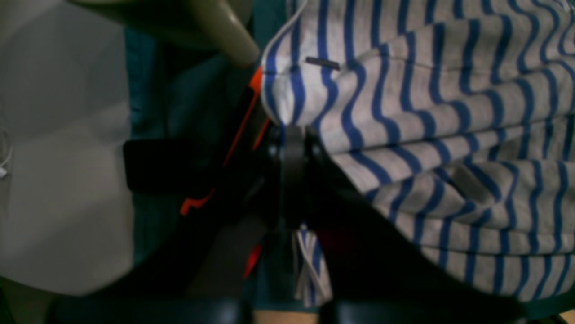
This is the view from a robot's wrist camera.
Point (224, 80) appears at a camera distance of 7 in.
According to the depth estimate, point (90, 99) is 8 in from the camera.
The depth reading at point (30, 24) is 8 in.
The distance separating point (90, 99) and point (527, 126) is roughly 13 in.
